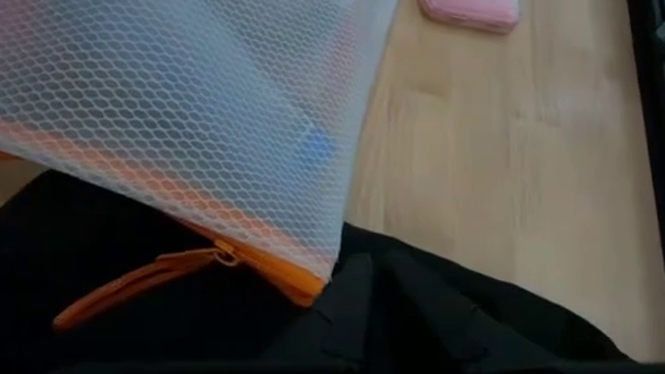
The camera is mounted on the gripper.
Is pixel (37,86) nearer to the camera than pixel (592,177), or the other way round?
Pixel (37,86)
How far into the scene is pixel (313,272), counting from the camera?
178 mm
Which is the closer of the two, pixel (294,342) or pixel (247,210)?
Pixel (294,342)
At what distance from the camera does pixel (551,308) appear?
239 mm
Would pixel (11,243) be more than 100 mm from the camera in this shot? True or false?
True
